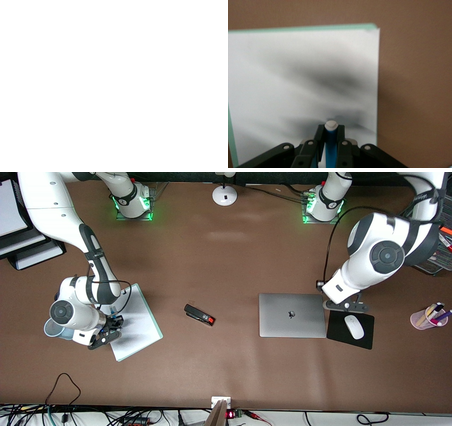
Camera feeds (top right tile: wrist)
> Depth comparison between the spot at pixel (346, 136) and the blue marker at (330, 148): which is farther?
spot at pixel (346, 136)
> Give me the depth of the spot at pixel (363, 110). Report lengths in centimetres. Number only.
19.0
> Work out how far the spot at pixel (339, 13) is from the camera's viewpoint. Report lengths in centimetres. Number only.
16.9
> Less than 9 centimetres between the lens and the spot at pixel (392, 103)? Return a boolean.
false
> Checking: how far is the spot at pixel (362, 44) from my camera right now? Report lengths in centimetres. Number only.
17.4
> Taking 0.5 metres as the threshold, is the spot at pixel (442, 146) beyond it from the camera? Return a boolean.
false
